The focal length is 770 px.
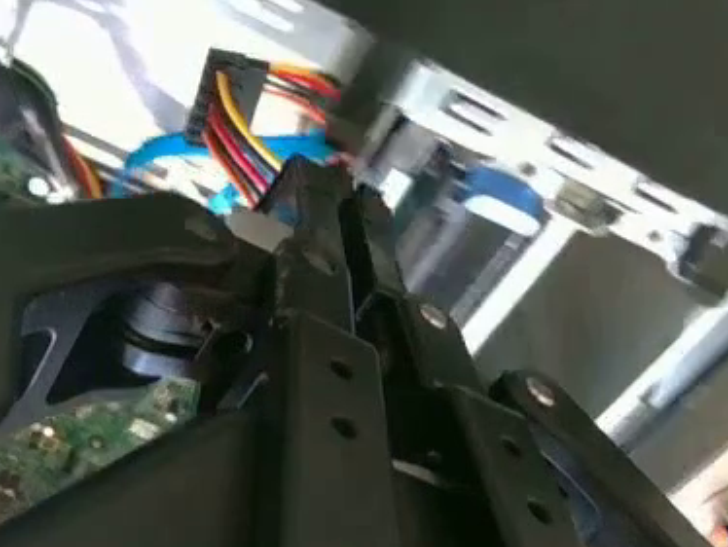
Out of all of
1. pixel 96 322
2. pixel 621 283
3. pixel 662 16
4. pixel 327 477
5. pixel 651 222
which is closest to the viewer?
pixel 327 477

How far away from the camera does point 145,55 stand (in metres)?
0.32

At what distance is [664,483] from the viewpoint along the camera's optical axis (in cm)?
21.3

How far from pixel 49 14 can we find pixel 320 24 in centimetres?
21.1

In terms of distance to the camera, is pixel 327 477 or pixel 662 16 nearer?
pixel 327 477

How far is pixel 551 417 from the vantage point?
4.72 inches

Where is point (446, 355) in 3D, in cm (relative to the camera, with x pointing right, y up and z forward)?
(1.3, -1.3, 12.5)

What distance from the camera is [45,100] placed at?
0.846 ft

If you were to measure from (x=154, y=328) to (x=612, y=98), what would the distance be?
9.8 cm

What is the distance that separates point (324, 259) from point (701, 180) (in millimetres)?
84

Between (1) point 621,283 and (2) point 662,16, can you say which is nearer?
(2) point 662,16

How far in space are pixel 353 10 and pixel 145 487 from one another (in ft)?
0.32

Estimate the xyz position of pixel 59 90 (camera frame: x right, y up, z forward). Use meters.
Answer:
(-0.134, 0.081, 0.326)

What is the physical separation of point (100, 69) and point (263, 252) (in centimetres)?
23.5

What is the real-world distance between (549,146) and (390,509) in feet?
0.34

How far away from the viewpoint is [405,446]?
0.12 m

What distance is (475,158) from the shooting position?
7.02 inches

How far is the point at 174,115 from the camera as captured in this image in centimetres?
33.4

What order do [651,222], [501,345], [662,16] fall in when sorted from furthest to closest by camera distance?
[501,345] → [651,222] → [662,16]

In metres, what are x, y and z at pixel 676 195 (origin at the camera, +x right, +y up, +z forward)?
(0.066, 0.017, 0.171)

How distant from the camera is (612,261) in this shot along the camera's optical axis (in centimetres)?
26.8

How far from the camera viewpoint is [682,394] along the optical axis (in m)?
0.20

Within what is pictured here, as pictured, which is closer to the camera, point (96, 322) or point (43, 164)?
point (96, 322)
